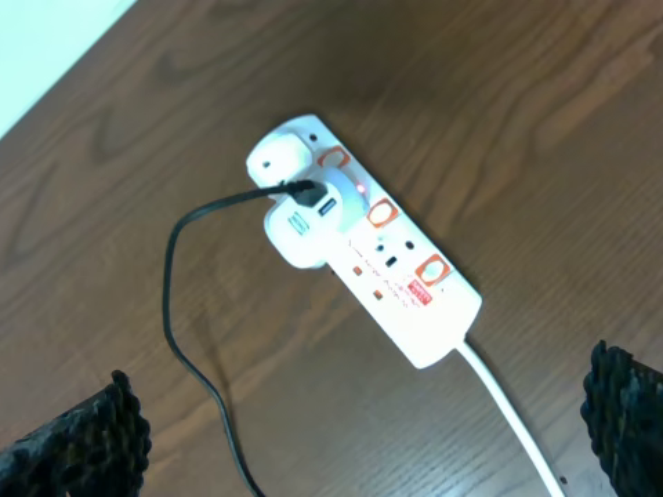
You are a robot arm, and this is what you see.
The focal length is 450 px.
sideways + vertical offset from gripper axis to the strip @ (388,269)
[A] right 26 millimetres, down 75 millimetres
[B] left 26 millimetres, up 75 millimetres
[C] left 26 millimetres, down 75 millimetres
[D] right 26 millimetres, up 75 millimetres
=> [A] right 26 millimetres, down 75 millimetres
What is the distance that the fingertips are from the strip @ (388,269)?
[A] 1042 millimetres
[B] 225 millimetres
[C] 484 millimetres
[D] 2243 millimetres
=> [B] 225 millimetres
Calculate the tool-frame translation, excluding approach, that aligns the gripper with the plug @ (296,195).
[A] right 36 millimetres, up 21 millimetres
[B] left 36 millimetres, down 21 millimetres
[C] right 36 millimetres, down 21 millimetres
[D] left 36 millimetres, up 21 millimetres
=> [B] left 36 millimetres, down 21 millimetres
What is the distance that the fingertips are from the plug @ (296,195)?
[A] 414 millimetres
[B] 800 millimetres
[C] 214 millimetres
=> [C] 214 millimetres
